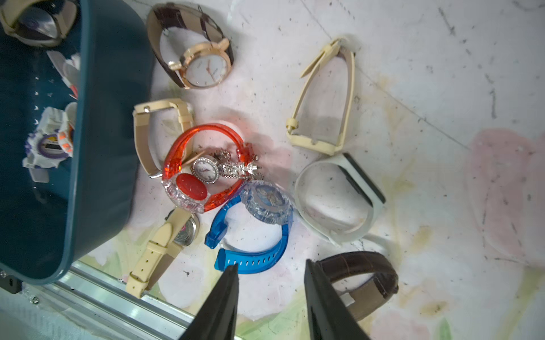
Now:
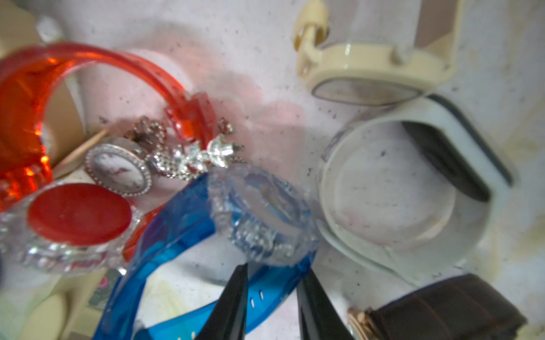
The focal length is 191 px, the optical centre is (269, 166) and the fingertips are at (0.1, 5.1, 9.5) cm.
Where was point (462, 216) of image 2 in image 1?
[368, 217]
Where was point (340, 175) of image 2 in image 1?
[309, 187]
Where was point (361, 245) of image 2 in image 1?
[315, 224]
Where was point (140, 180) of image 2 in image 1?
[213, 176]
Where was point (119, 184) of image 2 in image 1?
[202, 176]
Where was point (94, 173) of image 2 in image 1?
[194, 170]
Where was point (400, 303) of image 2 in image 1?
[332, 258]
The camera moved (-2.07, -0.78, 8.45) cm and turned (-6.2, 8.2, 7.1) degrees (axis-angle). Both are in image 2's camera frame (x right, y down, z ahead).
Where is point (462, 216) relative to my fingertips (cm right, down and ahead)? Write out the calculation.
In image 1: (368, 217)
Lens distortion: small
With the camera's turn undone = (368, 217) rotated by (6.2, -8.2, -7.1) degrees = (338, 183)
Shift in x = 338 − 462 = -124 px
Pixels from centre = 338 − 269 = 69 px
Depth = (focal length × move right − pixels from centre × move ahead) / shift = (191 × (-2.07) − 69 × 8.45) / (-124) = (-395.37 − 583.05) / (-124) = -978.42 / (-124) = 7.9 cm
Right of the camera ≈ 8.0 cm
Down from the camera ≈ 1.9 cm
Offset = (right, down, depth) − fingertips = (8.0, 1.9, 7.9) − (0.1, 5.1, 9.5) = (7.9, -3.2, -1.6) cm
Would closing now pinch that exact spot? no
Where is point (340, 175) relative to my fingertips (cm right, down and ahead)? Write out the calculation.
In image 1: (309, 187)
Lens distortion: small
With the camera's turn undone = (309, 187) rotated by (6.2, -8.2, -7.1) degrees = (282, 163)
Shift in x = 282 − 340 = -58 px
Pixels from centre = 282 − 269 = 13 px
Depth = (focal length × move right − pixels from centre × move ahead) / shift = (191 × (-2.07) − 13 × 8.45) / (-58) = (-395.37 − 109.85) / (-58) = -505.22 / (-58) = 8.7 cm
Right of the camera = (x − centre x) × depth / focal length = (340 − 269) × 8.7 / 191 = 3.2 cm
Down from the camera = (y − centre y) × depth / focal length = (175 − 166) × 8.7 / 191 = 0.4 cm
Offset = (right, down, depth) − fingertips = (3.2, 0.4, 8.7) − (0.1, 5.1, 9.5) = (3.1, -4.7, -0.8) cm
Would closing now pinch that exact spot? no
